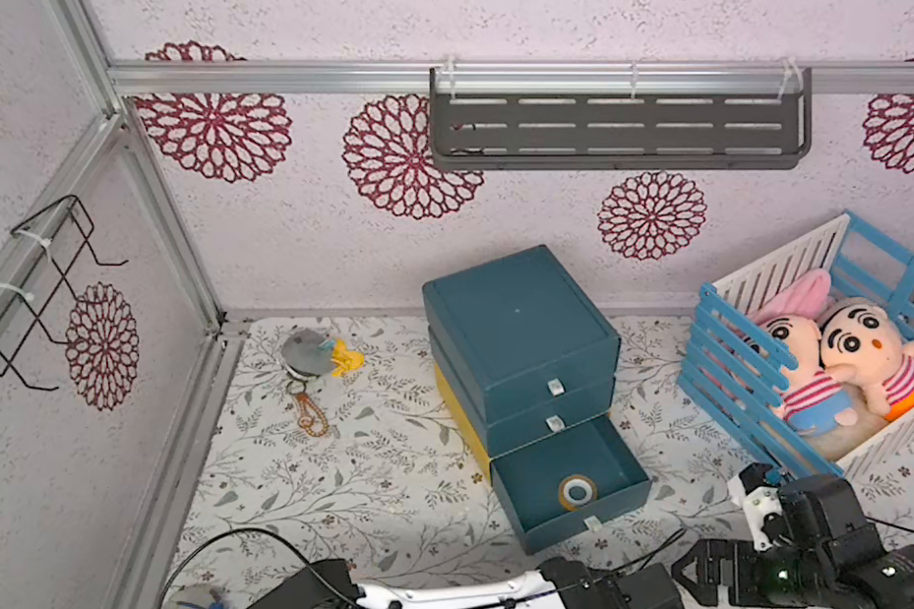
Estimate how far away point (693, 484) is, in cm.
103.6
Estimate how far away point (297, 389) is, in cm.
113.6
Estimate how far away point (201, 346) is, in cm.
126.6
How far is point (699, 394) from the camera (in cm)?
110.7
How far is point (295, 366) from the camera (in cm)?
110.4
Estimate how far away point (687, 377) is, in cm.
111.2
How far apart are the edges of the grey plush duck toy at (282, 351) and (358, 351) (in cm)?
12.6
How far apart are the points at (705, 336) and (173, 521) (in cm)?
78.4
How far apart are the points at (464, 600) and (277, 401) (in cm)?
69.7
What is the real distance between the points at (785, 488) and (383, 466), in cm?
58.5
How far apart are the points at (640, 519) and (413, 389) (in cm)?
40.5
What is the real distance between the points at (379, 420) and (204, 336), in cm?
40.3
